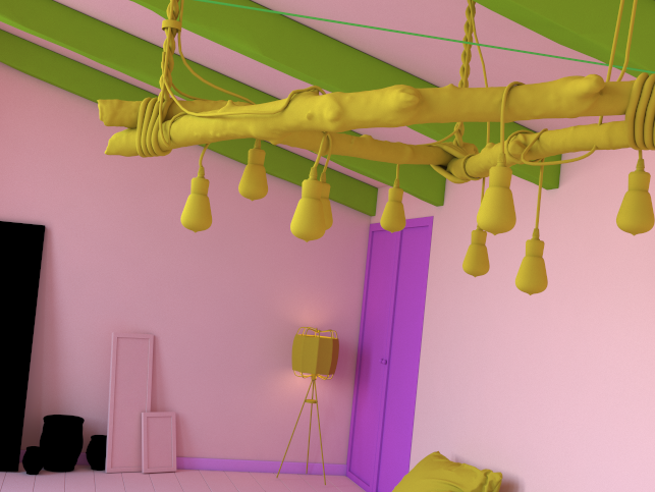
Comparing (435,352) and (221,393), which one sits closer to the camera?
(435,352)

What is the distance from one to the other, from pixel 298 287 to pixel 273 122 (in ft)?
21.2

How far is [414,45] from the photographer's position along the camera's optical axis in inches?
196

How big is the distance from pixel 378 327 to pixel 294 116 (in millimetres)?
6292

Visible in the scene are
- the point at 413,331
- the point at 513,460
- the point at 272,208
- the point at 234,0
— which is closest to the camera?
the point at 234,0

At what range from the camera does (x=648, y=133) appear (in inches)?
93.1

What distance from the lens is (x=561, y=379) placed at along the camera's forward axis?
541 centimetres

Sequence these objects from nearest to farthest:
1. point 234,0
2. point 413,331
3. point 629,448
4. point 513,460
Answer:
point 629,448, point 234,0, point 513,460, point 413,331

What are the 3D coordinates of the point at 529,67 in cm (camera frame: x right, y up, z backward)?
(104, 92, -471)

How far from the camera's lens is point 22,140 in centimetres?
834

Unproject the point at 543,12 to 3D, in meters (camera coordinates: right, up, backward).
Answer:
(0.81, 0.88, -3.45)

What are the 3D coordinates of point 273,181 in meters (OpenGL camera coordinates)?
(-0.54, 0.64, -8.98)

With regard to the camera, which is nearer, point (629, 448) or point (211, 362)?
point (629, 448)

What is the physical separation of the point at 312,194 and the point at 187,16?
2.85 m

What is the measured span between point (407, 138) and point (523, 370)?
2.02 metres

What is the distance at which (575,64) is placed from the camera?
446 cm

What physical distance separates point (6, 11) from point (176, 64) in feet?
4.14

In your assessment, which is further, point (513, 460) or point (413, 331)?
point (413, 331)

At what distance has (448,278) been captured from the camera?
23.6 ft

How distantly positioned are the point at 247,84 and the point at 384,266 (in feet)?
8.36

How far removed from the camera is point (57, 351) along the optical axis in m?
8.39

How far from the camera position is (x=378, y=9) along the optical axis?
4.66 m

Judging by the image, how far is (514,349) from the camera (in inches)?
237
